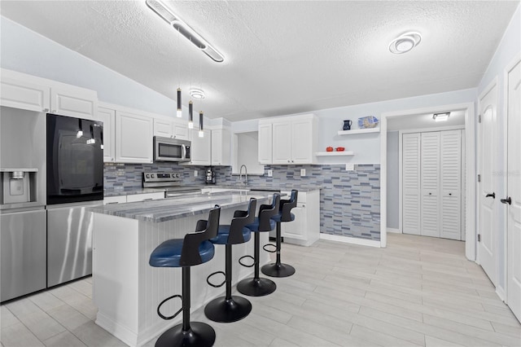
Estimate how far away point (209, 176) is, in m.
5.598
